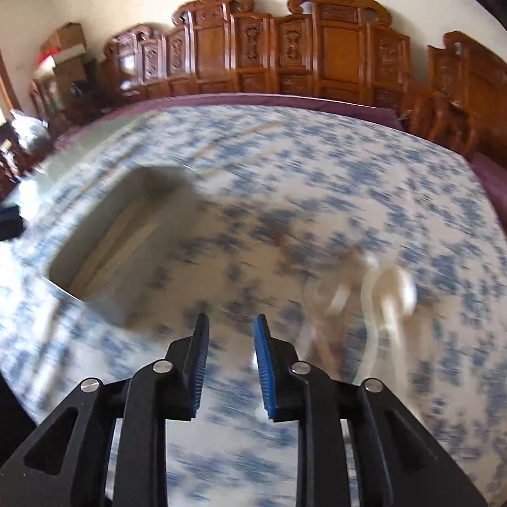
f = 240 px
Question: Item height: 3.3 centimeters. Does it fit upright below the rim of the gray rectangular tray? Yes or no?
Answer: Yes.

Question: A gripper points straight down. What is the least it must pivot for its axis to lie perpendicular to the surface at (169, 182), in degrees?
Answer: Around 83 degrees.

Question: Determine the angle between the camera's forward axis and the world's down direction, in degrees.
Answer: Around 38 degrees.

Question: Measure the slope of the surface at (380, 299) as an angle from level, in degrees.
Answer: Around 23 degrees.

